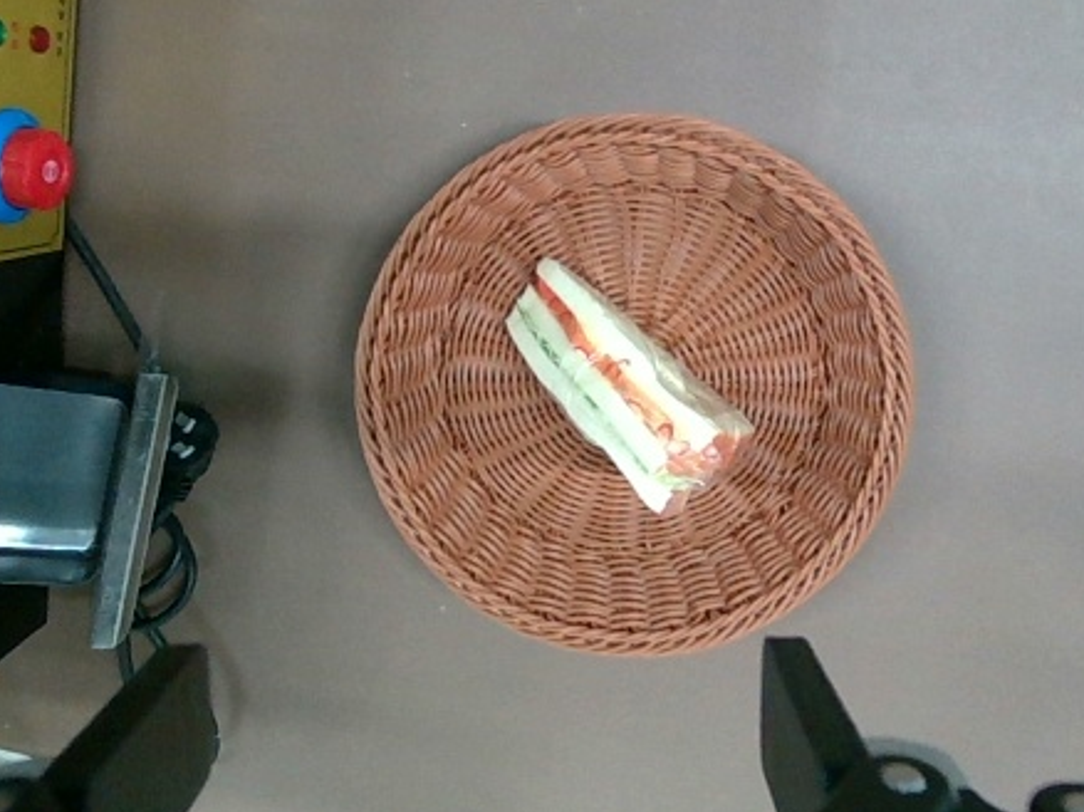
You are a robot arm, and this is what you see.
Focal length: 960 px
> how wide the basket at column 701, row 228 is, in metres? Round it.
0.29 m
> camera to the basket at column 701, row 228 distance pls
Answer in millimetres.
533 mm
